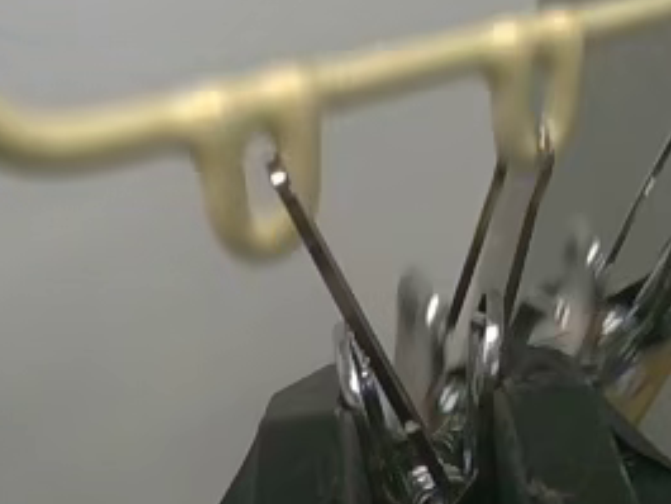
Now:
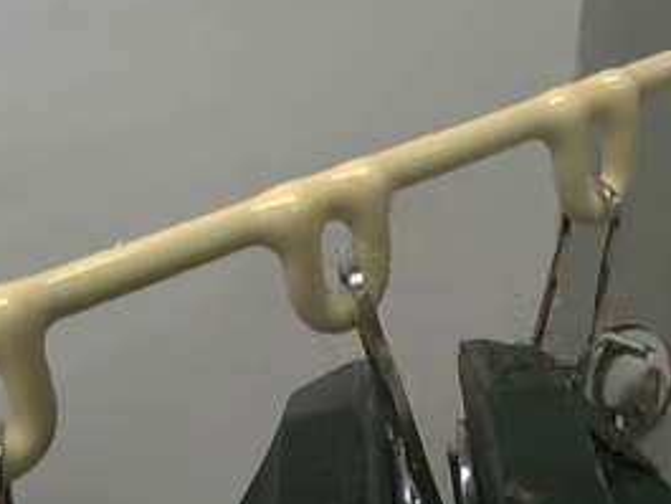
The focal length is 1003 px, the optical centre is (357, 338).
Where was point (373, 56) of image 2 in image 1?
out of view
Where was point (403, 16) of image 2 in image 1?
out of view
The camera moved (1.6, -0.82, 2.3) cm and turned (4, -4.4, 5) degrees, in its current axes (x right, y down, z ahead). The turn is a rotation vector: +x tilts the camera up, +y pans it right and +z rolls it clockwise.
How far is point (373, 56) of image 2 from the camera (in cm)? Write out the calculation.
Match in image 1: out of view, so can't triangulate
Depth by eye ≈ 80.7 cm
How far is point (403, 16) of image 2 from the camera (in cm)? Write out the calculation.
Match in image 1: out of view, so can't triangulate
Depth by eye ≈ 80.4 cm
